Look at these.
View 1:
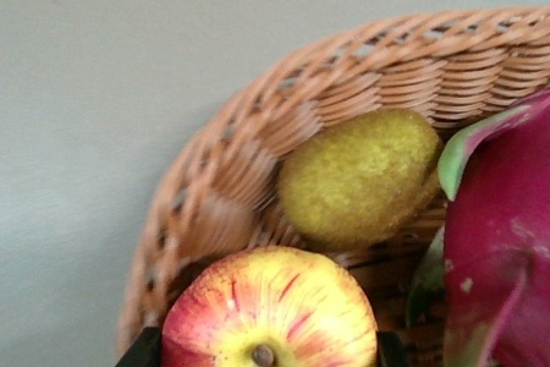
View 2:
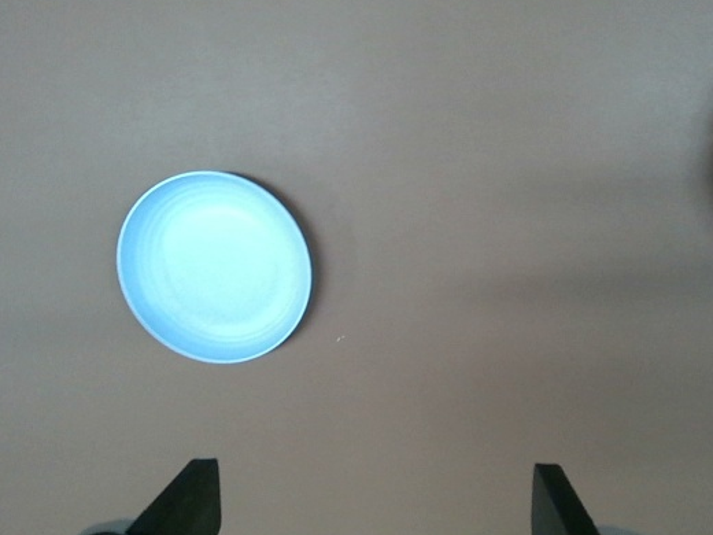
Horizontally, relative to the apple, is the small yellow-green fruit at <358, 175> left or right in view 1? right
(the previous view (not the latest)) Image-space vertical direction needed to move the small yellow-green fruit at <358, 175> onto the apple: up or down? down
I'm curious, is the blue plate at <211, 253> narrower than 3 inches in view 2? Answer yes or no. no
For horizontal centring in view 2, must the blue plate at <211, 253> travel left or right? right
